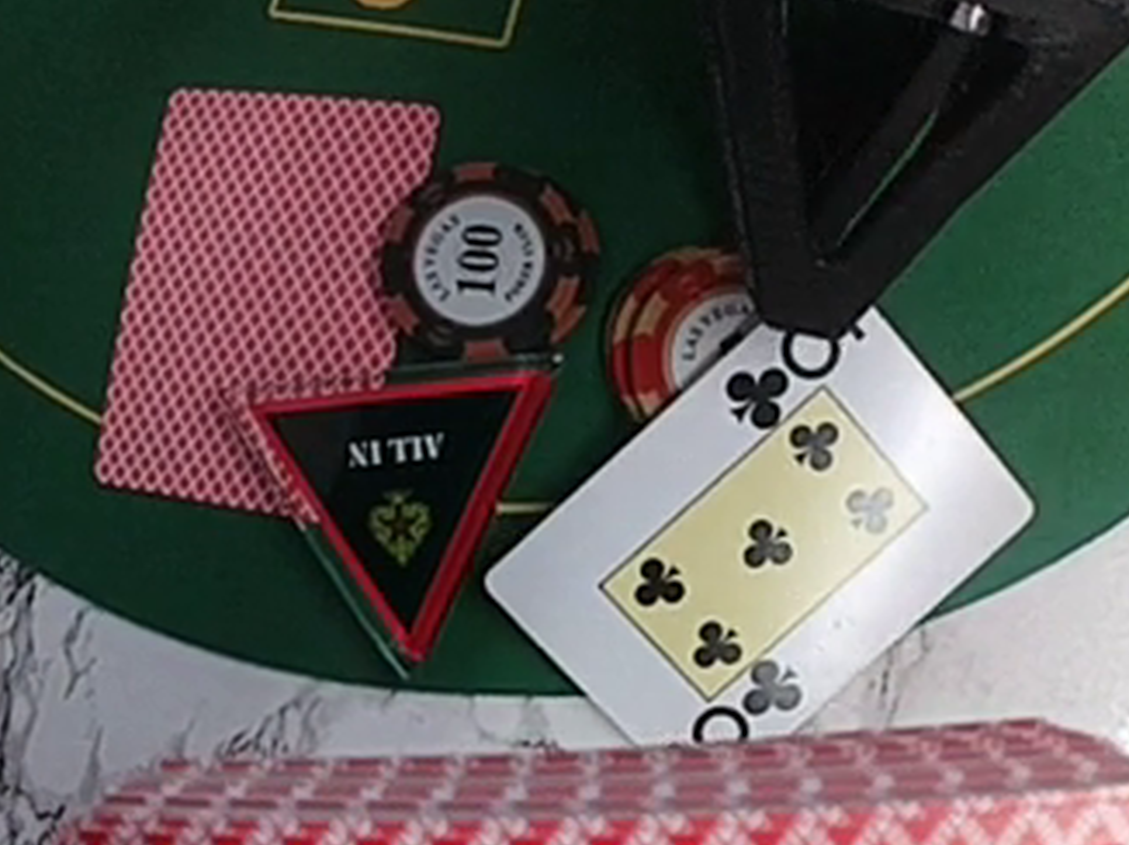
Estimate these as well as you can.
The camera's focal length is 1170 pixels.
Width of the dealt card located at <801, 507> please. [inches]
2.4 inches.
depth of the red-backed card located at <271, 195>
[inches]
9.1 inches.
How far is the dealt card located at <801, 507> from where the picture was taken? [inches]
8.5 inches.
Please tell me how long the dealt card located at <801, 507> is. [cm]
8.8 centimeters.
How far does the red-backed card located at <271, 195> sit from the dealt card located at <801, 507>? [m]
0.126 meters.
